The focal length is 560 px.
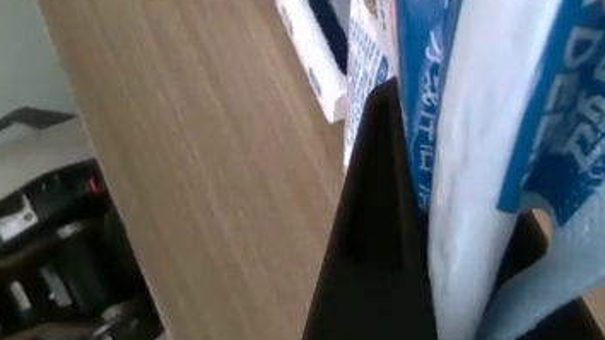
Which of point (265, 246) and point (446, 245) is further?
point (265, 246)

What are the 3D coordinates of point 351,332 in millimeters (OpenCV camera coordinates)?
(7, 21, 74)

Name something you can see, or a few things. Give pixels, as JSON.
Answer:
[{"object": "packet", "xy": [588, 28]}]

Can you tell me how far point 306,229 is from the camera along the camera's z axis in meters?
0.36

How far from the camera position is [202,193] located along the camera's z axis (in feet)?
1.22

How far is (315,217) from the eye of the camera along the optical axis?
359 millimetres

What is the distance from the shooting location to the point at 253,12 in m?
0.39

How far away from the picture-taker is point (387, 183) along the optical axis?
0.09 m

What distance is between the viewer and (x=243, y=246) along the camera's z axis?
0.36m

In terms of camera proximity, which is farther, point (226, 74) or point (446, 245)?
point (226, 74)

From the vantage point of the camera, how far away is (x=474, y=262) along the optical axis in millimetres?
67

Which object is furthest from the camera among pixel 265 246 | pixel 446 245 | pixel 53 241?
pixel 53 241

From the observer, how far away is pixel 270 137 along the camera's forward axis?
1.218 ft

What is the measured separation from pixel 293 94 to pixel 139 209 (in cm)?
12.3

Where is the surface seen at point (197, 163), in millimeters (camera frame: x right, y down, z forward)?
(-67, -5, 374)

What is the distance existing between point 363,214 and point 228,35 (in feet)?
1.05

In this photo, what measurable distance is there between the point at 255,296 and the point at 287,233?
4.3 cm

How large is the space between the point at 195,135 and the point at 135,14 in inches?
3.88
